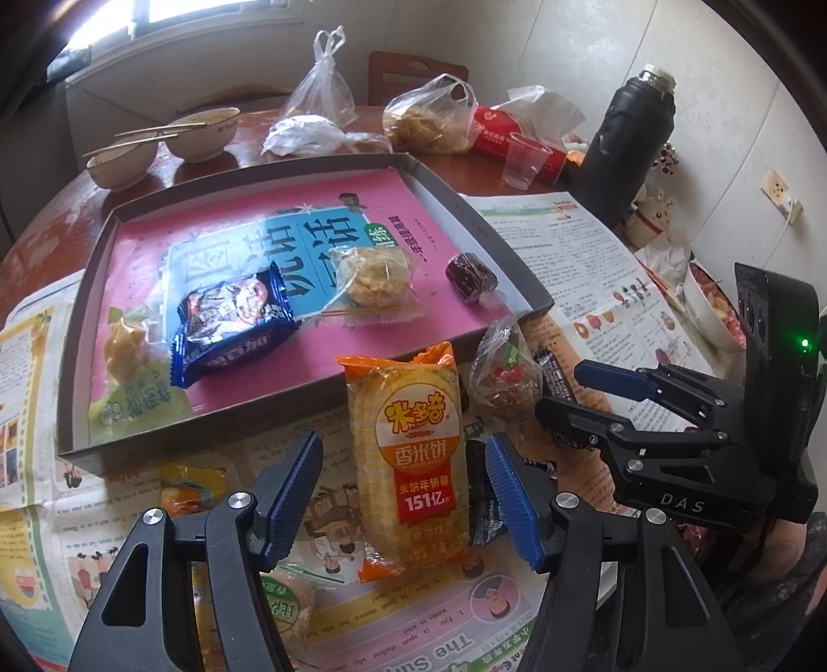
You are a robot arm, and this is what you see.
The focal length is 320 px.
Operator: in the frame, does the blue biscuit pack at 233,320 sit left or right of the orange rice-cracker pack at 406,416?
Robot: left
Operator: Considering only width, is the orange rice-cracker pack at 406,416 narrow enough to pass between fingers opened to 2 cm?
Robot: no
